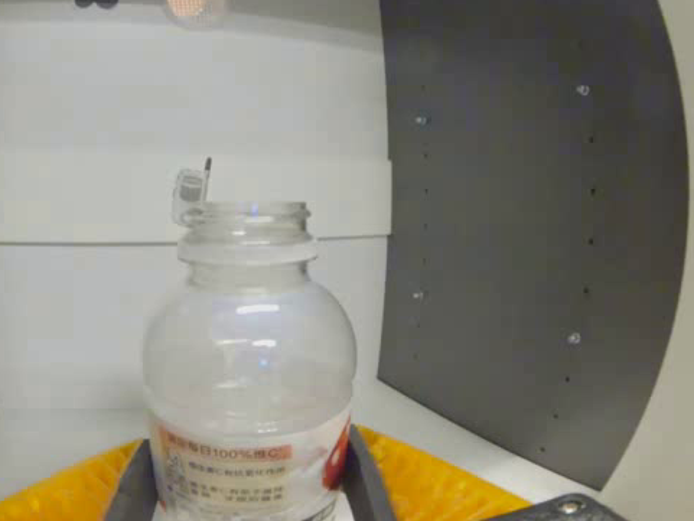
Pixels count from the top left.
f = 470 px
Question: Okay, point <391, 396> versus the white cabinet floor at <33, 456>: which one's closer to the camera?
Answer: The white cabinet floor at <33, 456>.

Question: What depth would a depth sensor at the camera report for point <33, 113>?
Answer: Approximately 0.260 m.

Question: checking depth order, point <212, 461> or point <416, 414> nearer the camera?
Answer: Point <212, 461>.

